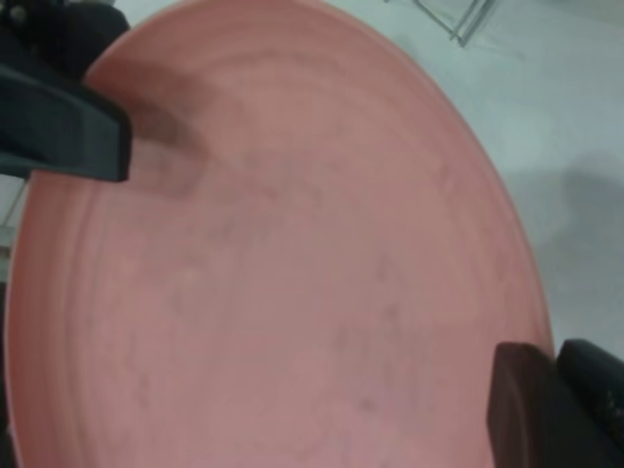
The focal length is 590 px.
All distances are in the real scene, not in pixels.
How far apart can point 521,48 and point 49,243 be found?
29.0cm

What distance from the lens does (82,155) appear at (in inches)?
6.44

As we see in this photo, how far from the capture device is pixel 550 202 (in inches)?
12.83

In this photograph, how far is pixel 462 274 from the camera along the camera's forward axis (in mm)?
146

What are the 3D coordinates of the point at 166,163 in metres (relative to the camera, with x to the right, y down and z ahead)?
(-0.042, -0.023, 0.180)

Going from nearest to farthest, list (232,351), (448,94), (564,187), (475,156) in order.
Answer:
(475,156)
(232,351)
(564,187)
(448,94)

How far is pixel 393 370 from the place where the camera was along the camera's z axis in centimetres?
15.5

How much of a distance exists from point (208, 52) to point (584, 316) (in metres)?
0.236

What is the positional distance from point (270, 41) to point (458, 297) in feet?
0.271

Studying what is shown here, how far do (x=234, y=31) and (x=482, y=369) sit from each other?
0.108 metres

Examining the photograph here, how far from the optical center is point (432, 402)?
0.150 m

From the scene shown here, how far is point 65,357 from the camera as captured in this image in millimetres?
191

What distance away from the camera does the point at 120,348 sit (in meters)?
0.189

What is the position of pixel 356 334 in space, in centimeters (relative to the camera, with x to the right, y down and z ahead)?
(1.3, 2.6, 16.0)

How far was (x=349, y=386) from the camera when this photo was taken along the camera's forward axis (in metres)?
0.160

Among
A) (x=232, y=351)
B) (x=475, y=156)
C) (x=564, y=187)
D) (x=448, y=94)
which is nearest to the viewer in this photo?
(x=475, y=156)

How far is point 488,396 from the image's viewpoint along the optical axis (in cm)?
12.9

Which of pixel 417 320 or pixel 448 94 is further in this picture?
pixel 448 94

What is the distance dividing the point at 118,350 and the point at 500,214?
123 mm

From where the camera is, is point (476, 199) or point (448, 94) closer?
point (476, 199)

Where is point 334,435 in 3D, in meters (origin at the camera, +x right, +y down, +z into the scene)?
(0.008, 0.053, 0.161)

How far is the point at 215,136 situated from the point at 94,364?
0.272 feet

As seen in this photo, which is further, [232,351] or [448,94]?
[448,94]
